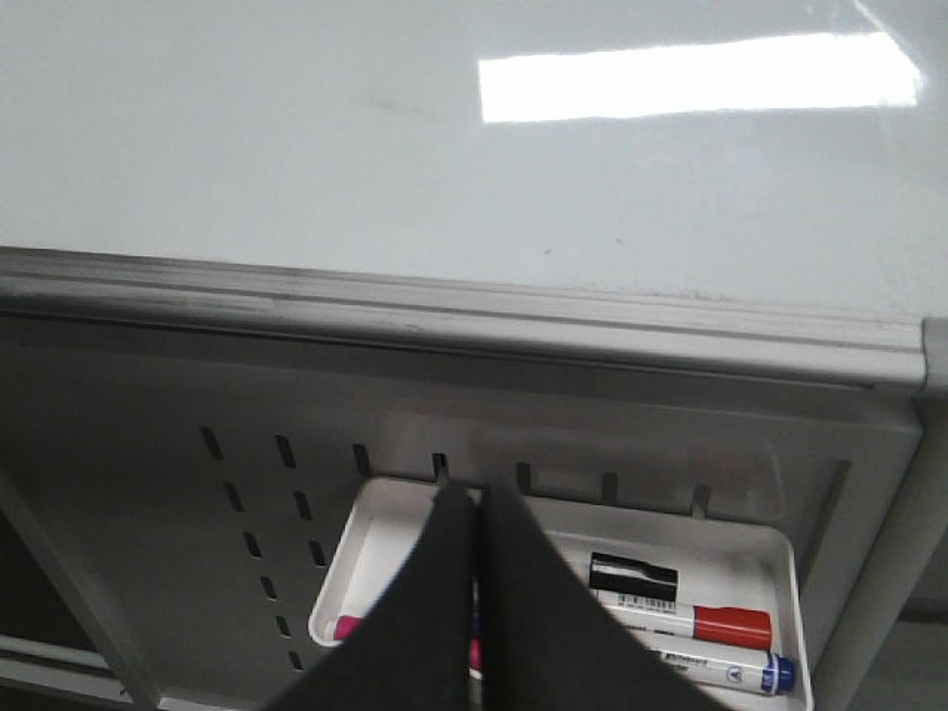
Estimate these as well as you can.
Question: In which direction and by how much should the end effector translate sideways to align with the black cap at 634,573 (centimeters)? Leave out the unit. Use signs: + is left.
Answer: -7.1

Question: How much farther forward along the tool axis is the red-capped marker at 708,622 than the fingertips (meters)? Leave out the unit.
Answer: 0.145

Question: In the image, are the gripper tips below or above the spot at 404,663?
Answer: above

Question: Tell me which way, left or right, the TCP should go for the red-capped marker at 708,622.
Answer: right

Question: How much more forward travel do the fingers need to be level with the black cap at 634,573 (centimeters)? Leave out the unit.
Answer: 16.8

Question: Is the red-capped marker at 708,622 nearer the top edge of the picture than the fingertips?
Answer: no

